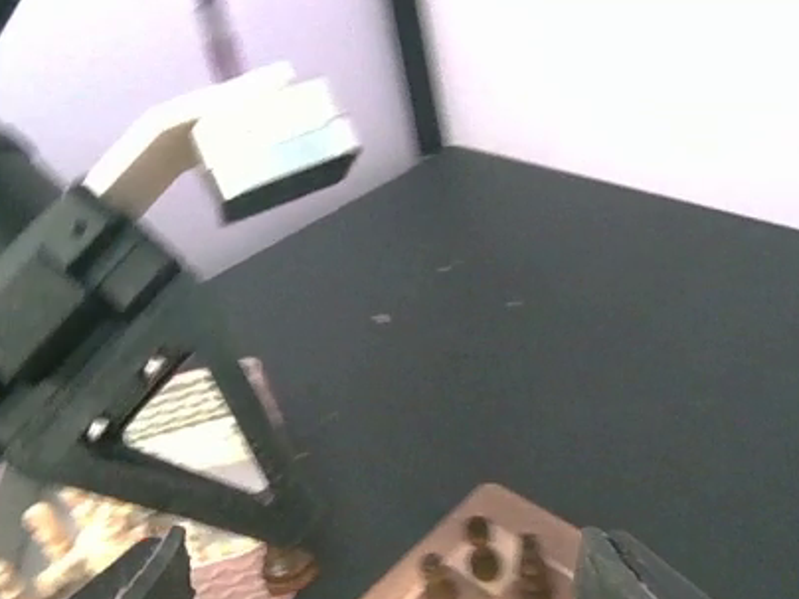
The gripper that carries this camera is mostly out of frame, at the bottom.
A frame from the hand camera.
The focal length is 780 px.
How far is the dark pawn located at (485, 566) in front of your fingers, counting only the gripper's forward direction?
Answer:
~20.4 centimetres
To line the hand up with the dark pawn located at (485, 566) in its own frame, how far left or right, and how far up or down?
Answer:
Right 5.2 centimetres, then down 19.8 centimetres
